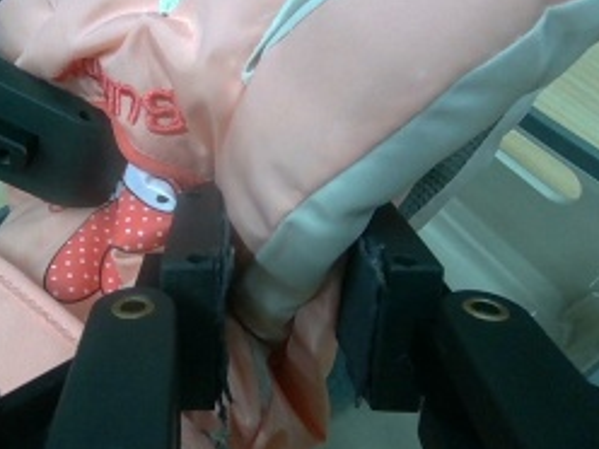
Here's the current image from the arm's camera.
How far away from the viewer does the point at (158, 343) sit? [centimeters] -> 5.9
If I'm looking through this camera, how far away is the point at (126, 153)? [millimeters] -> 93
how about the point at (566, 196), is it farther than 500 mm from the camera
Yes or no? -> no
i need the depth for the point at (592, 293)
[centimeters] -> 26.8
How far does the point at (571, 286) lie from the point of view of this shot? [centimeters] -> 28.1
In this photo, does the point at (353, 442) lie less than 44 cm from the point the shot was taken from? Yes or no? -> yes
